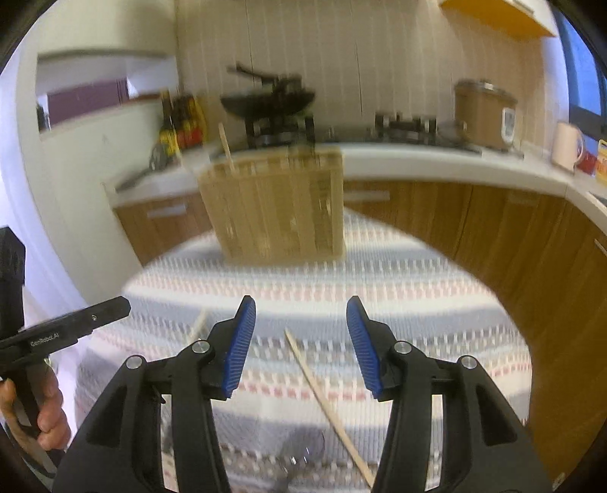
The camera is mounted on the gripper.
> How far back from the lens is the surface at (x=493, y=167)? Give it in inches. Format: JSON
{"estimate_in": 15.1}
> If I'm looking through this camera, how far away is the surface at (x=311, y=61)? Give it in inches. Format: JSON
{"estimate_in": 29.1}
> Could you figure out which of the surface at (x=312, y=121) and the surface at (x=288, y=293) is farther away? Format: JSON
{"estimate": "surface at (x=312, y=121)"}
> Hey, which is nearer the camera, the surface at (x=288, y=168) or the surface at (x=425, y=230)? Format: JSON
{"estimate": "surface at (x=288, y=168)"}
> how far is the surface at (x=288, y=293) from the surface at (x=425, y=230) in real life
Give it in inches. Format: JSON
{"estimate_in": 16.2}
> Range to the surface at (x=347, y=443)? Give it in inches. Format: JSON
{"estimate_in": 5.6}
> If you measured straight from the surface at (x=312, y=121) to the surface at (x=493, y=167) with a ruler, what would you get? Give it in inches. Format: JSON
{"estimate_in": 21.7}
